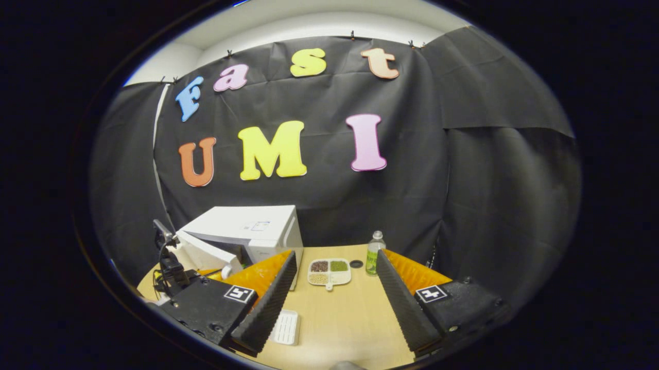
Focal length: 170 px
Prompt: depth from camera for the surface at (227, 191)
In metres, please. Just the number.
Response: 0.779

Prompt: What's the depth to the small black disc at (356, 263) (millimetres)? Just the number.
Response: 560

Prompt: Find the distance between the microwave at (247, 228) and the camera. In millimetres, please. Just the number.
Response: 436

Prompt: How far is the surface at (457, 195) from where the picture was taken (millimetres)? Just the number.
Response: 652

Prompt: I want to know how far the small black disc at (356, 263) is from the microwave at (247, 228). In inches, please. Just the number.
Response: 16.1

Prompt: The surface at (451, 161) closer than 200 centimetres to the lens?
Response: yes

